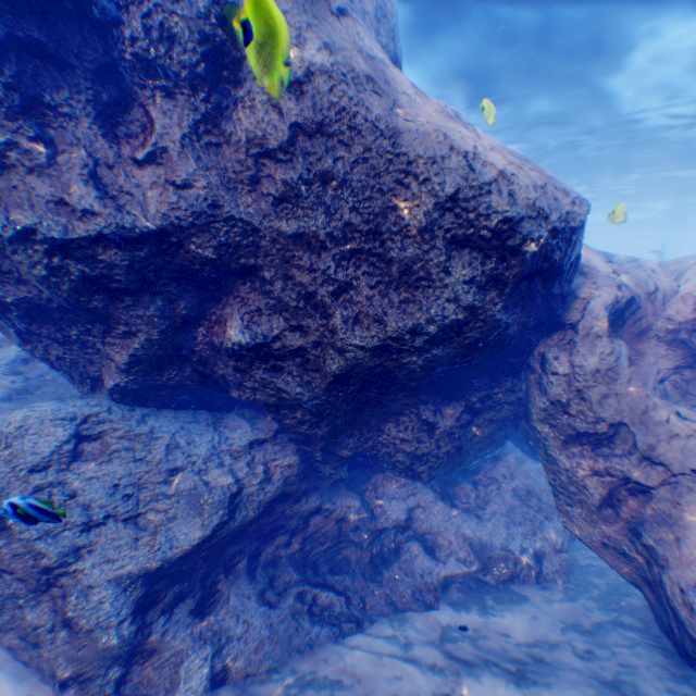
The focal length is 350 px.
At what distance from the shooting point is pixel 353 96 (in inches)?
147

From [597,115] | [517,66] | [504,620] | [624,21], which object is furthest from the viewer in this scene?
[597,115]

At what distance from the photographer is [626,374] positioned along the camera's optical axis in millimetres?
4844

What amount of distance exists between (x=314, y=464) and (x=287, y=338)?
2.87 meters

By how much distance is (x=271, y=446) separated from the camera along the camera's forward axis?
5727 millimetres

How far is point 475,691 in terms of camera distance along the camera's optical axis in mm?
3986

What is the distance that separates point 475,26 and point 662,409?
1134 centimetres

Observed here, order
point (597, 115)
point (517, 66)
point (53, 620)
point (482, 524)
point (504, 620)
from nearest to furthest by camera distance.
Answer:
point (53, 620)
point (504, 620)
point (482, 524)
point (517, 66)
point (597, 115)

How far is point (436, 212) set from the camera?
12.3 feet

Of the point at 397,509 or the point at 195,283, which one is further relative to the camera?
the point at 397,509

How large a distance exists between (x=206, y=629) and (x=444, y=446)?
438 centimetres

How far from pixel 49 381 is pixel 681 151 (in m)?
28.2

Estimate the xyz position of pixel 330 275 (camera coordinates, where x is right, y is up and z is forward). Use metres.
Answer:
(-0.21, 0.85, 4.11)

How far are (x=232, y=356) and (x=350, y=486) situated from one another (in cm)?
418

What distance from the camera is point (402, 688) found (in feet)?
13.6

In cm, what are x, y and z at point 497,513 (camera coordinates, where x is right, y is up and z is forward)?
(301, -334, 700)

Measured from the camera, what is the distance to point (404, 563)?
6.47m

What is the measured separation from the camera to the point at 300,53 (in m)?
3.63

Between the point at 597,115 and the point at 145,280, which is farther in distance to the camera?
the point at 597,115

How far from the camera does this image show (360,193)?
387cm

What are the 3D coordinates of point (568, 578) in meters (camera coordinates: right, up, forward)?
(4.01, -4.19, 6.34)

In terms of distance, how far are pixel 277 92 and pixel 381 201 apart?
1.86 m

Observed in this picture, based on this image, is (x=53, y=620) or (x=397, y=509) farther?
(x=397, y=509)
